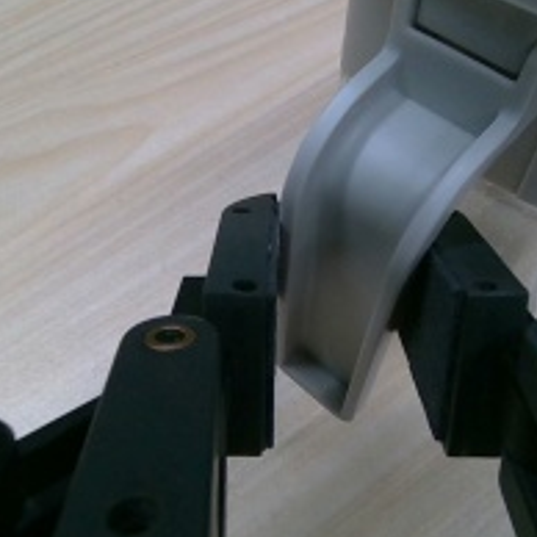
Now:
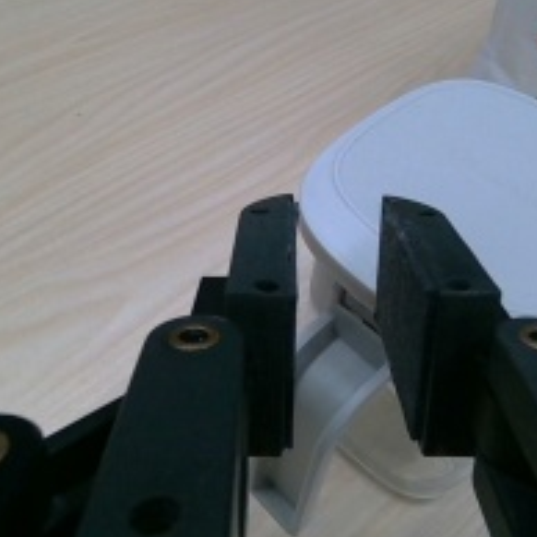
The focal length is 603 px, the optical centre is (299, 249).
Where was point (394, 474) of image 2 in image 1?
hidden
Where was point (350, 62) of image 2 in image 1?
out of view
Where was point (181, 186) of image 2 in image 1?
[227, 2]
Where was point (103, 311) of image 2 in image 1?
[123, 142]
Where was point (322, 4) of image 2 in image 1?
out of view
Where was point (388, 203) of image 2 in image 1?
moved
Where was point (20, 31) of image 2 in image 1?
out of view
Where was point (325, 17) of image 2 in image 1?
out of view
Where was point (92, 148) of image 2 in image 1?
out of view
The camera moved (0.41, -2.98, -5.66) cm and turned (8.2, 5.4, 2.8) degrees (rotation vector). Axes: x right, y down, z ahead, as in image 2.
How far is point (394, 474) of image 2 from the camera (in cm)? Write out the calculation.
Match in image 1: hidden, so can't triangulate
Estimated depth ~ 20.3 cm
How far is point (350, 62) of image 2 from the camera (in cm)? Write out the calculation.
Match in image 1: out of view, so can't triangulate
Estimated depth ~ 38.3 cm
